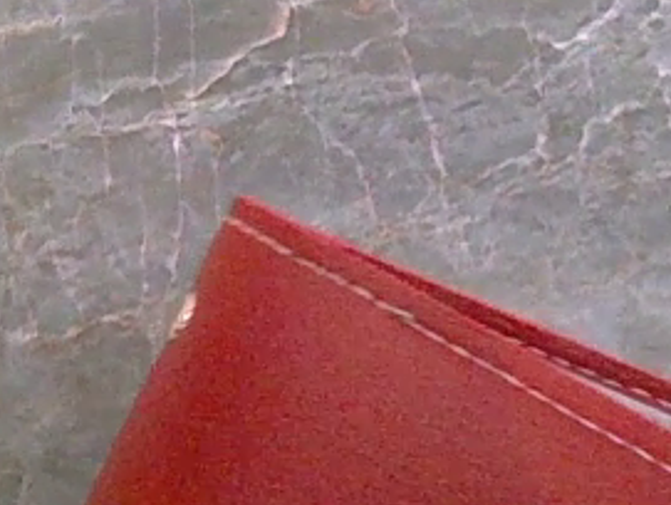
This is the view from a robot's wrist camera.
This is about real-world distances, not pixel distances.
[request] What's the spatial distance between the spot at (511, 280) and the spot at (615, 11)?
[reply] approximately 3.3 centimeters
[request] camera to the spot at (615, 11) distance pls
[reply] approximately 11.4 centimeters
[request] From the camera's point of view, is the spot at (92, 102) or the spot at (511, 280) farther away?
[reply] the spot at (92, 102)
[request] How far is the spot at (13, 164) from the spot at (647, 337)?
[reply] approximately 9.4 centimeters
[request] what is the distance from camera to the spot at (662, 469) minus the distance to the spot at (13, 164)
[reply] approximately -5.8 centimeters
